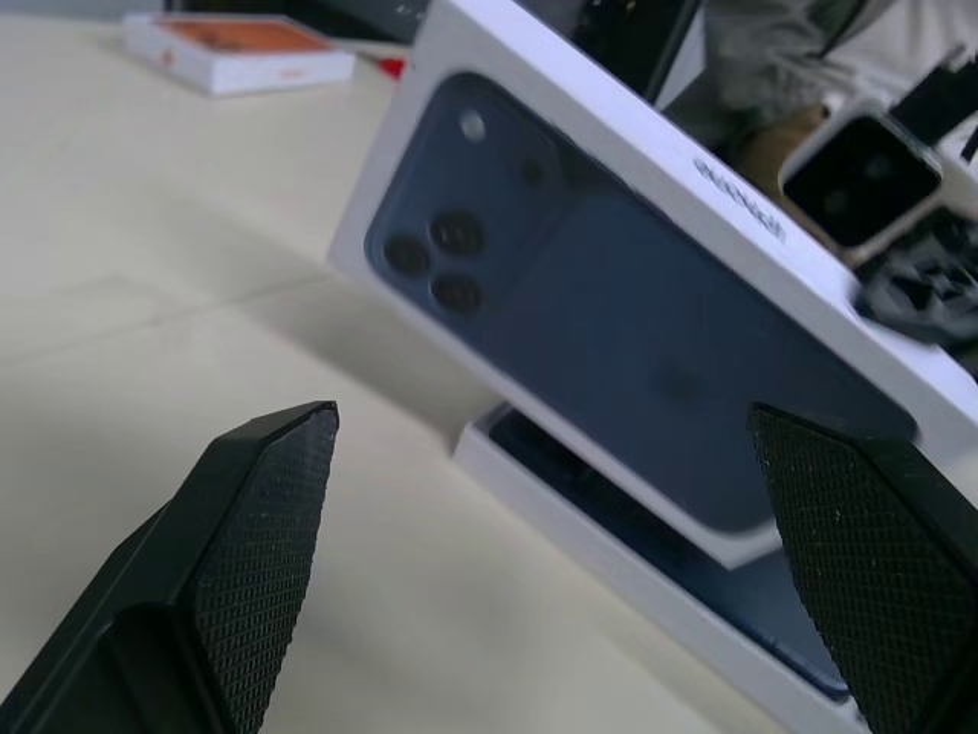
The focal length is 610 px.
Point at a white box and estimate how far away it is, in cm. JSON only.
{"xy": [229, 54], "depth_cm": 48.9}
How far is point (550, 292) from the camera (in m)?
0.19
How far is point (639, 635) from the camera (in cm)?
22.6
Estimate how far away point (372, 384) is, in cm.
28.5
